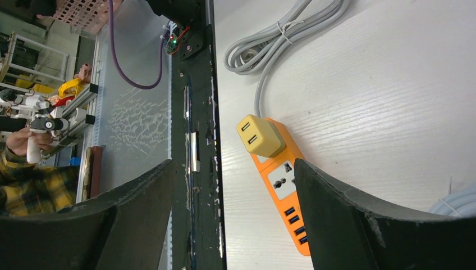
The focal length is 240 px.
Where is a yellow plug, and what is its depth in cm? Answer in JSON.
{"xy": [261, 139], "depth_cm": 24.7}
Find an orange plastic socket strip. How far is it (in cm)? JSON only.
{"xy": [286, 205], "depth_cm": 26.4}
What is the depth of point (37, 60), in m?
4.081
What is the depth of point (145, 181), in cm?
10.4
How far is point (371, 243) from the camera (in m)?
0.064
